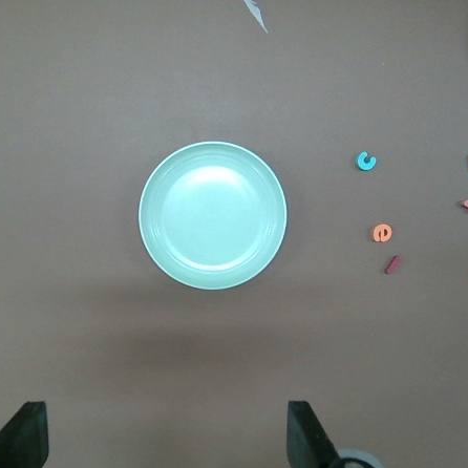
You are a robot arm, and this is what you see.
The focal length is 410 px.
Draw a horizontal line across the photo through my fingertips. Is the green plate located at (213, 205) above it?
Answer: Yes.
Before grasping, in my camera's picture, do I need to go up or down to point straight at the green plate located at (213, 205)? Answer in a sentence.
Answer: That's a move up.
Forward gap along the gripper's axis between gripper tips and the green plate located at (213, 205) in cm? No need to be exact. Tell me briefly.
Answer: 40 centimetres forward.
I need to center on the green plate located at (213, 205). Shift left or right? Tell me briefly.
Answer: Looks like right.
